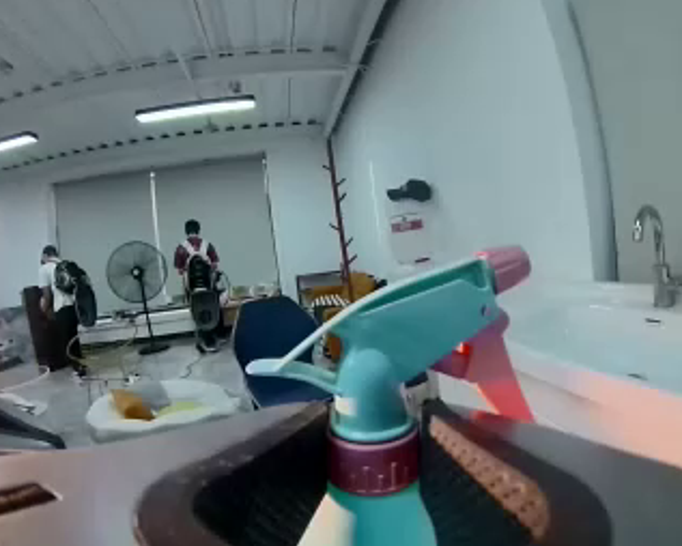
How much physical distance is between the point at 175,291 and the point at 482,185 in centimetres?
455.1

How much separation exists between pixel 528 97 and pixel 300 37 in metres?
2.37

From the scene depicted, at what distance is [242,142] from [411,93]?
10.736ft

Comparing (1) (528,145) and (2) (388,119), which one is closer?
(1) (528,145)

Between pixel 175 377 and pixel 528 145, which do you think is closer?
pixel 528 145

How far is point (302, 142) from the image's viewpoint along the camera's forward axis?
458.4 centimetres

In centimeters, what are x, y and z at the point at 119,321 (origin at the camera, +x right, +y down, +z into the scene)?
(-334.8, 76.6, 452.1)

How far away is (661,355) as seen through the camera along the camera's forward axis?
52.3cm

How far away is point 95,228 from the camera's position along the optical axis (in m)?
4.42

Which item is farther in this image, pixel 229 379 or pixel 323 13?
pixel 229 379

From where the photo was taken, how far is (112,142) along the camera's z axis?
13.490ft

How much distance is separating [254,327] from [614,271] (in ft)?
5.06

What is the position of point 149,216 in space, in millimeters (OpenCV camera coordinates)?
(-2875, -802, 4534)

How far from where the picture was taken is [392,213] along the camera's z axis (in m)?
1.92

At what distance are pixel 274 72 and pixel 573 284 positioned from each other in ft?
9.88

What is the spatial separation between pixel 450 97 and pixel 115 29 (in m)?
2.63

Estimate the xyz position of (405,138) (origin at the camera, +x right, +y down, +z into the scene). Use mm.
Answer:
(452, -968, 2173)

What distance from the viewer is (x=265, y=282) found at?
4886mm

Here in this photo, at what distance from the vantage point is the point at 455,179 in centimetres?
160.2

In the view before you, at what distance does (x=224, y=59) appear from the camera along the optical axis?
8.661 feet

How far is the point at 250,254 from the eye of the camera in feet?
15.79

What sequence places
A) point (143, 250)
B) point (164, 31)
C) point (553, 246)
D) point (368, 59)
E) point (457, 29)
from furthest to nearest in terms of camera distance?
point (143, 250)
point (368, 59)
point (164, 31)
point (457, 29)
point (553, 246)

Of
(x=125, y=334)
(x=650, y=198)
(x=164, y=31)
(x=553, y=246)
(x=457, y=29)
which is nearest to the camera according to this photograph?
(x=650, y=198)
